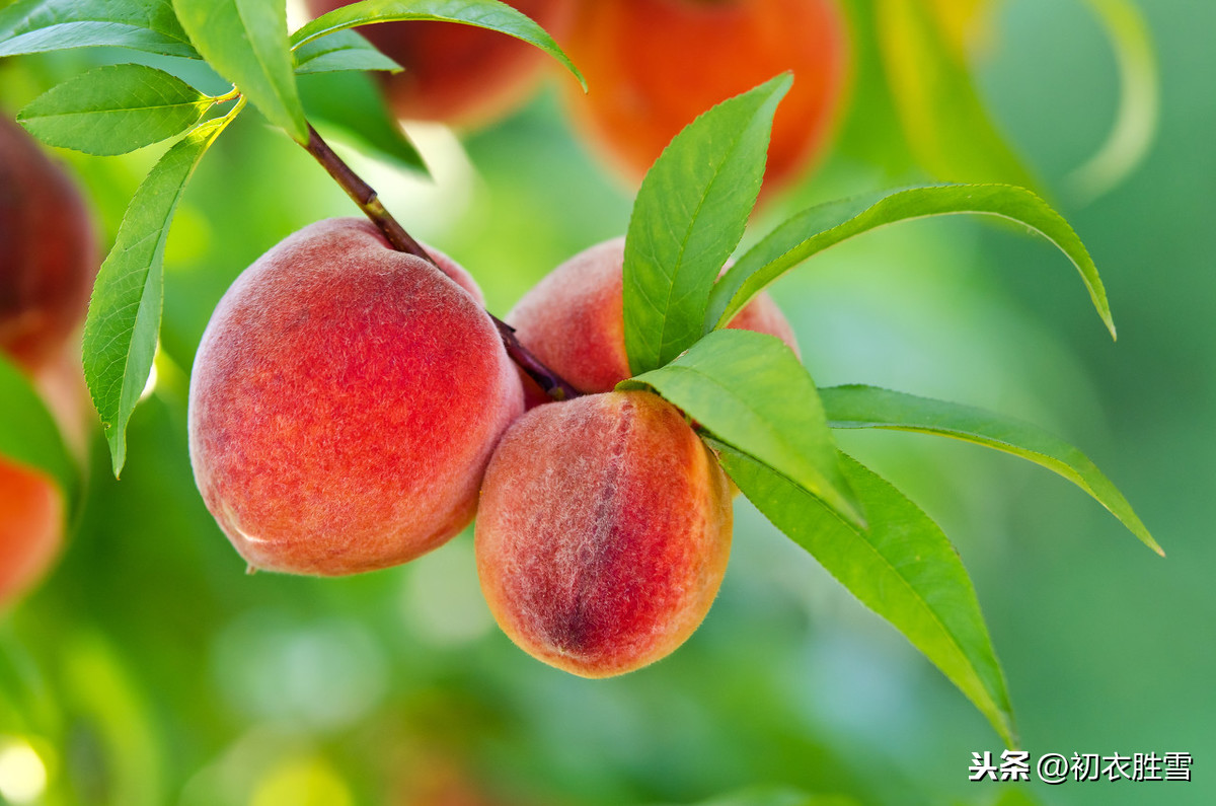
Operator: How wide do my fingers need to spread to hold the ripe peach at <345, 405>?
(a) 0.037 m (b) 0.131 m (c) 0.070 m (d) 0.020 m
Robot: c
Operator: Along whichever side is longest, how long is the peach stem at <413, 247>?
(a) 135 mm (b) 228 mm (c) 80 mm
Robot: c
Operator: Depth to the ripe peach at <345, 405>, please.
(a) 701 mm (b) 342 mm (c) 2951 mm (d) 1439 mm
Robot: b
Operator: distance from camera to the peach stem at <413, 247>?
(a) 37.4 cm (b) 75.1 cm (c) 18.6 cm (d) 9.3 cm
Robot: a
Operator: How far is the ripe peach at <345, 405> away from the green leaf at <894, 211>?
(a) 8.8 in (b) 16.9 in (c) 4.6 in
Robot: c
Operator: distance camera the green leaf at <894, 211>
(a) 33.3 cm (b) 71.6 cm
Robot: a
